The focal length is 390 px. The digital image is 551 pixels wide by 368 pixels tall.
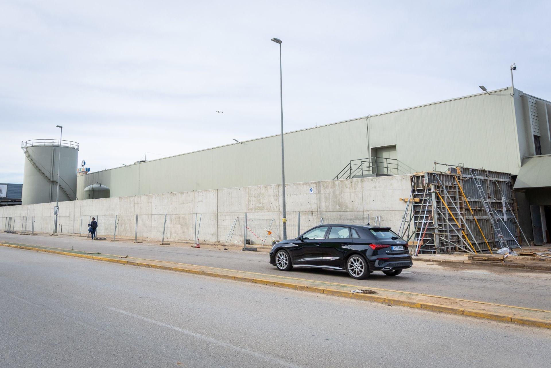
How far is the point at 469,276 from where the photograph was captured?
1145 centimetres

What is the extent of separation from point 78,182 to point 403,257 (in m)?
61.0

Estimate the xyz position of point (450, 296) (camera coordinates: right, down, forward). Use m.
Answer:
(3.62, 2.33, 8.12)

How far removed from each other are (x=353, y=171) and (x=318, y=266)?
59.5 ft

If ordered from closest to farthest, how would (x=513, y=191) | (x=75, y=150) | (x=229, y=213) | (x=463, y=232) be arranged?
(x=463, y=232)
(x=513, y=191)
(x=229, y=213)
(x=75, y=150)

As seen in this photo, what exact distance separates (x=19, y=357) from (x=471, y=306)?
22.3 feet

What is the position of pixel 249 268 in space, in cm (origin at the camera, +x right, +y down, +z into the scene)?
(-85, 277, 1280)

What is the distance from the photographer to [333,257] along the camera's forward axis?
426 inches

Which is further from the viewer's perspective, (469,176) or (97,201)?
(97,201)

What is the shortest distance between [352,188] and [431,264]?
292 inches

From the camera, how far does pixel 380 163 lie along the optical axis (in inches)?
1111

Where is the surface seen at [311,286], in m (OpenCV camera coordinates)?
(0.81, 2.30, 8.77)

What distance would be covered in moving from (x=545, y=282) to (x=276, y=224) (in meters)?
15.9

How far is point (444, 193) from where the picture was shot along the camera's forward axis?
60.0ft

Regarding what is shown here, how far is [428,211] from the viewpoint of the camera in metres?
18.1

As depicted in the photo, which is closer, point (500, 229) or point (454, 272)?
point (454, 272)

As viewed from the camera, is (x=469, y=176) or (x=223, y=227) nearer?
(x=469, y=176)

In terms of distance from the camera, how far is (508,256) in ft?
52.6

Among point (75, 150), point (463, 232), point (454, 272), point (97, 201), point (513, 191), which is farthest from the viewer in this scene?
point (75, 150)

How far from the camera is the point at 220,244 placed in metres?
26.1

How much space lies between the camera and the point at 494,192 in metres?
21.4

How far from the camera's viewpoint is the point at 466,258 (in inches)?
614

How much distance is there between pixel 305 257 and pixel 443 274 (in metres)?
4.35
